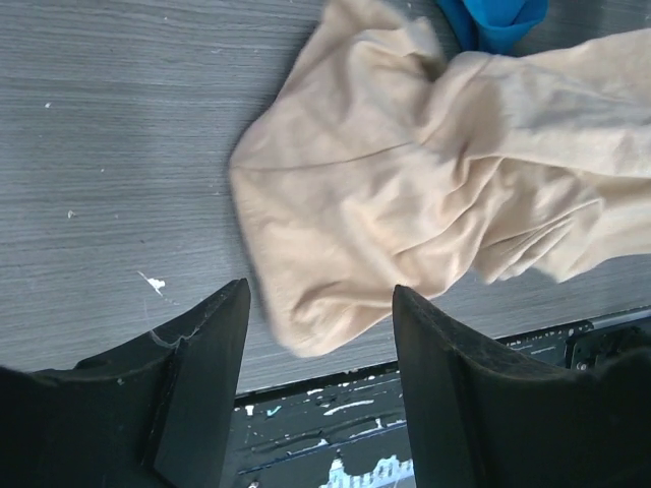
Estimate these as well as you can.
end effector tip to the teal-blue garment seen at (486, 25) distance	0.26 m
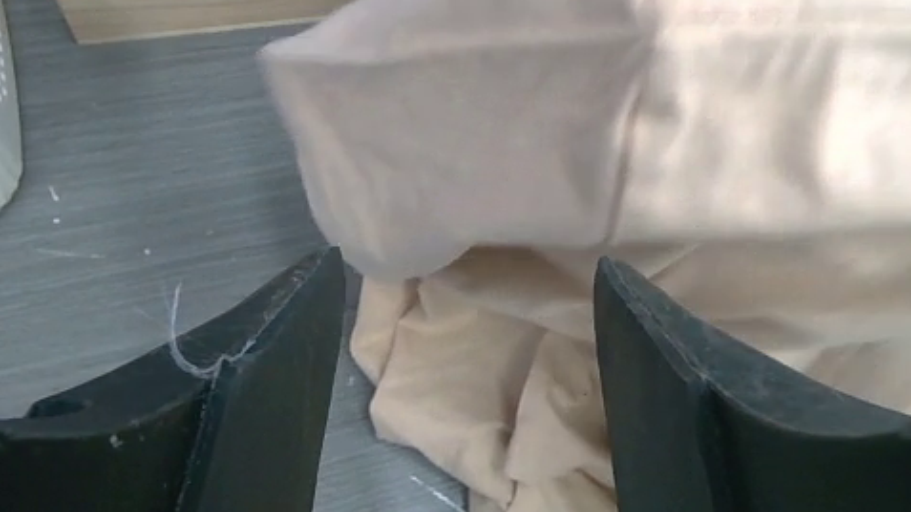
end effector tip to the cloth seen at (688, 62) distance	0.07 m
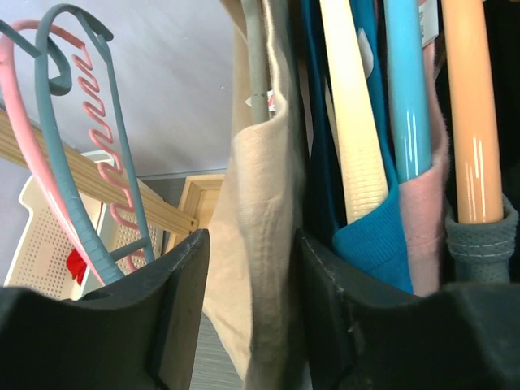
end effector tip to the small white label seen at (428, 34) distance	0.11 m
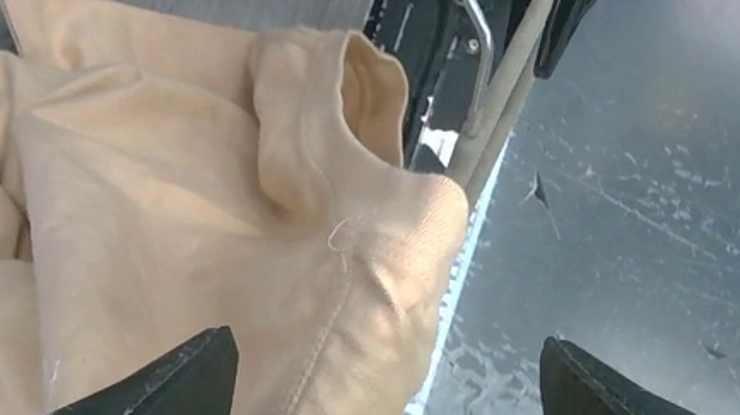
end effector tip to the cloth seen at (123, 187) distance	0.21 m
